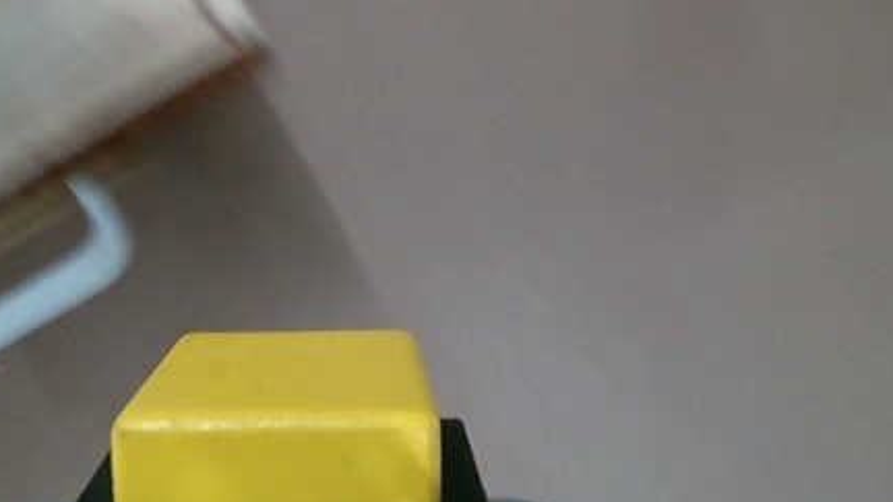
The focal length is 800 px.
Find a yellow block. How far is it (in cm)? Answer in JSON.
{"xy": [280, 457], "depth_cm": 11.6}
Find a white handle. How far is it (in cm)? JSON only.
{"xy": [17, 302], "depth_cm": 28.5}
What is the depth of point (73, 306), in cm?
42.1
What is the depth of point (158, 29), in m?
0.315
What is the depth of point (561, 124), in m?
0.426
